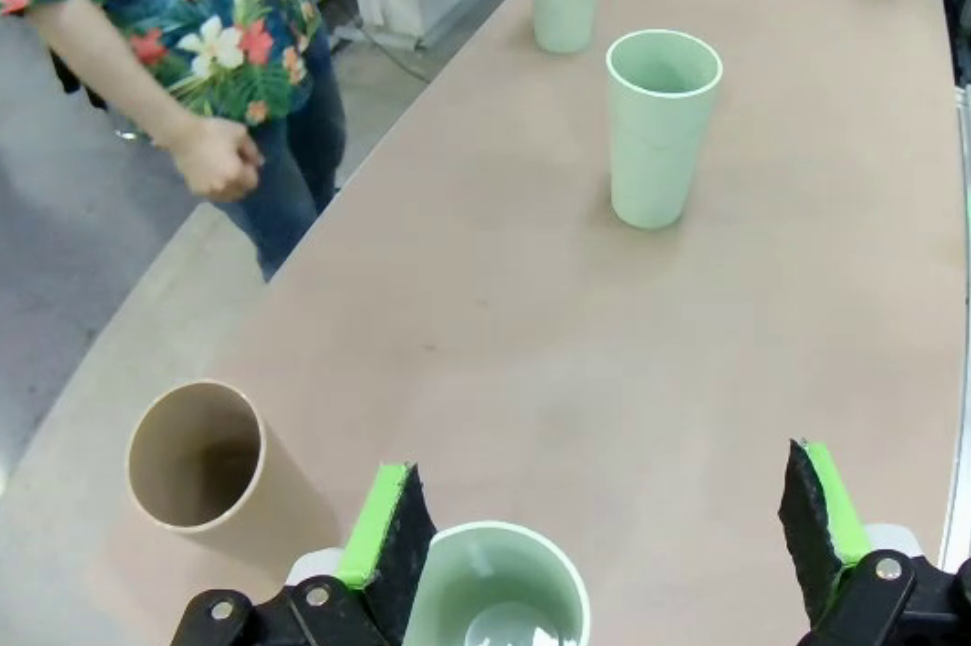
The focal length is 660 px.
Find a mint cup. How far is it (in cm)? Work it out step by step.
Position in the image: (663, 70)
Edge pixels: (613, 130), (706, 127)
Apparent size = √((706 − 613)² + (130 − 127)²) = 93 px
Actual size ≈ 7.2 cm
Distance from the camera = focal length × actual size / apparent size = 660 × 7.2 / 93 = 51.1 cm
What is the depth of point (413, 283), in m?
0.562
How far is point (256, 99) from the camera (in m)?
0.790
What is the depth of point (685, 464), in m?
0.458
